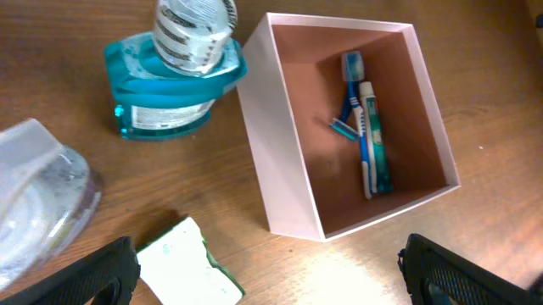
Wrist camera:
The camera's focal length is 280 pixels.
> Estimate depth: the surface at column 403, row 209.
Approximately 259 mm.
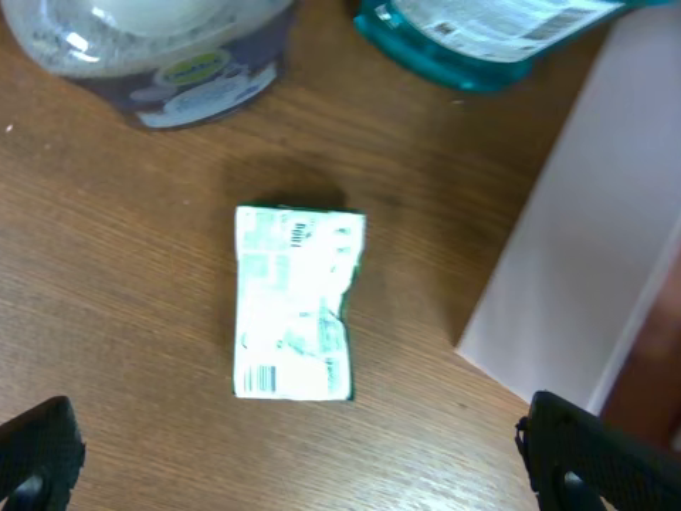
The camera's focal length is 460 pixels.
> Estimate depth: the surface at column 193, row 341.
Approximately 220 mm.
